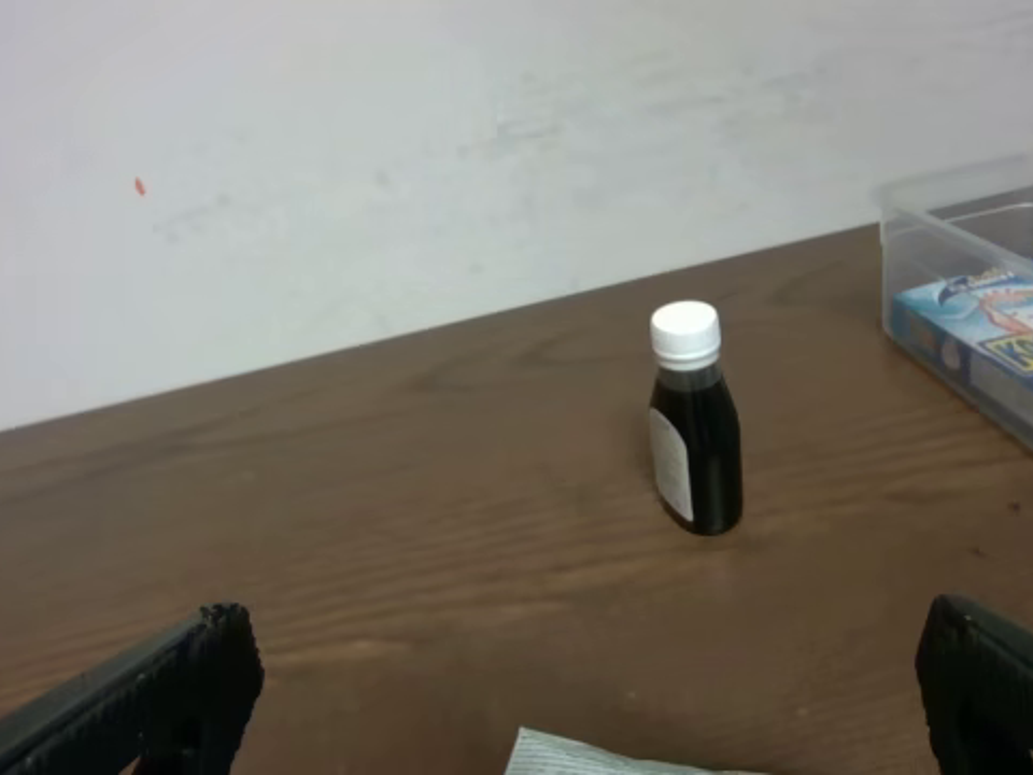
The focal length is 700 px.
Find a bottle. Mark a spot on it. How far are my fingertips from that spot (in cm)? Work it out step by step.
Where the fingertips would meet: pixel (564, 636), depth ≈ 9.5 cm
Bottle: pixel (698, 453), depth ≈ 31.8 cm
Forward = object depth − fingertip depth = 31.8 − 9.5 = 22.3 cm
Right of the fingertips ≈ 5.9 cm
Down from the fingertips ≈ -0.4 cm
Total distance = √(forward² + right² + down²) = √(22.3² + 5.9² + (-0.4)²) = 23.1 cm
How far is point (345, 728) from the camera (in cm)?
28.6
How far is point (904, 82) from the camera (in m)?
0.591
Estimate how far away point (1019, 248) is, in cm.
45.6
